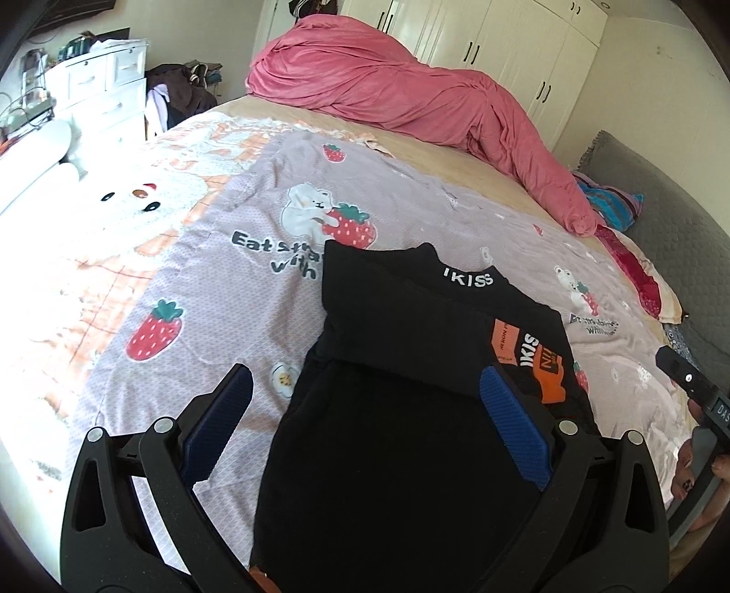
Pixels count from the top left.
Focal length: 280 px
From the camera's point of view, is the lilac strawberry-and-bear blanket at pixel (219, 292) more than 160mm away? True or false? True
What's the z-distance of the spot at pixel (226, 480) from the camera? Approximately 156mm.
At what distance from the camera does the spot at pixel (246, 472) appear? The depth is 167mm.
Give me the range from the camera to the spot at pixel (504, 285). Its depth is about 422mm.
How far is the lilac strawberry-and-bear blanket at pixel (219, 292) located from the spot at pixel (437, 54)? Estimated: 2675mm.
